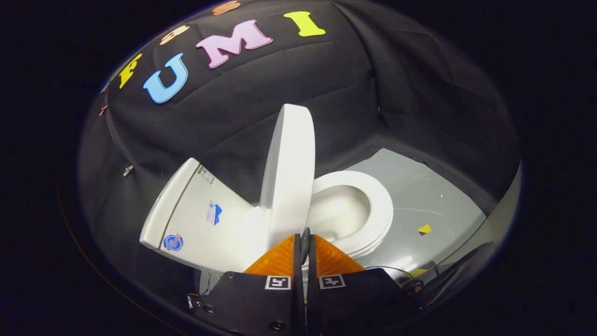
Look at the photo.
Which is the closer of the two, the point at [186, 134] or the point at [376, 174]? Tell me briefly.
The nearer one is the point at [186, 134].
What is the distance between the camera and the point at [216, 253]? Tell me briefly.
The point at [216, 253] sits about 11.7 in away.
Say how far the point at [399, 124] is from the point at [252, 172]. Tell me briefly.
My estimate is 45.9 in.
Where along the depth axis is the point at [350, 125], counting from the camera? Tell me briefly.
Depth: 39.1 in.
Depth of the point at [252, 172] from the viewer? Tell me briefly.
40.5 in.
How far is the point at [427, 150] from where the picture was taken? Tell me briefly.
It's 33.1 in away.
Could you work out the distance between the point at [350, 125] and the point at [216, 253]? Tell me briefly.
Just about 43.4 in.
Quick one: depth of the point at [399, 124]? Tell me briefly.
The point at [399, 124] sits about 35.8 in away.
